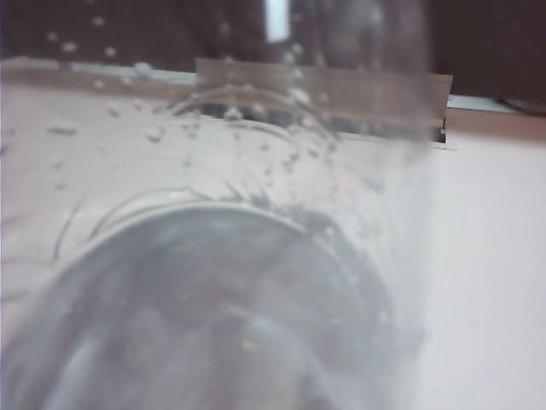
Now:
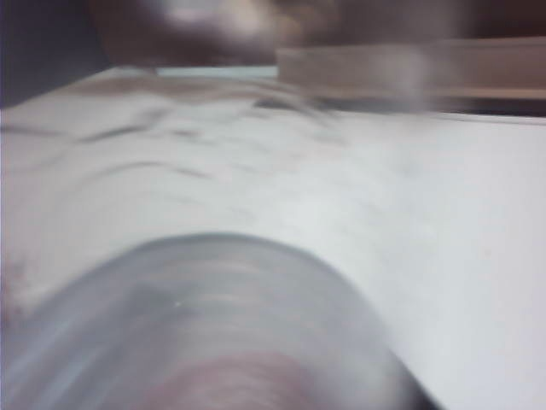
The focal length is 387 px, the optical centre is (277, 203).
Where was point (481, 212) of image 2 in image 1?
[354, 212]
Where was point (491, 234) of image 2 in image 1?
[359, 229]
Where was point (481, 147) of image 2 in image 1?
[363, 161]
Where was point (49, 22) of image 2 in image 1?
out of view
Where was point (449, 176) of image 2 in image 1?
[334, 183]
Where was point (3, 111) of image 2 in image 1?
out of view
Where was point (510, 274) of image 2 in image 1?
[367, 259]
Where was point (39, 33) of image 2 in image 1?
out of view
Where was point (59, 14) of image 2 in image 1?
out of view
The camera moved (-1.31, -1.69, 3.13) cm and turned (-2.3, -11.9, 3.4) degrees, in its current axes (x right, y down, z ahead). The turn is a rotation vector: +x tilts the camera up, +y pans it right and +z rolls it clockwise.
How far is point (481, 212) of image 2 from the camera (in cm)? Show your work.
In image 1: (354, 212)
Lens distortion: small
With the camera's turn undone = (354, 212) rotated by (2.3, 11.9, -3.4) degrees = (442, 189)
Parallax in x = 442 - 481 = -39 px
Pixels from centre = 442 - 277 = 165 px
Depth = (focal length * move right - pixels from centre * move ahead) / parallax = (387 * (-1.31) - 165 * 3.13) / (-39) = (-506.97 - 516.45) / (-39) = -1023.42 / (-39) = 26.2 cm
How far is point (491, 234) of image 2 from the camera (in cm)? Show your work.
In image 1: (359, 229)
Lens distortion: small
With the camera's turn undone = (359, 229) rotated by (2.3, 11.9, -3.4) degrees = (449, 207)
Parallax in x = 449 - 491 = -42 px
Pixels from centre = 449 - 277 = 172 px
Depth = (focal length * move right - pixels from centre * move ahead) / parallax = (387 * (-1.31) - 172 * 3.13) / (-42) = (-506.97 - 538.36) / (-42) = -1045.33 / (-42) = 24.9 cm
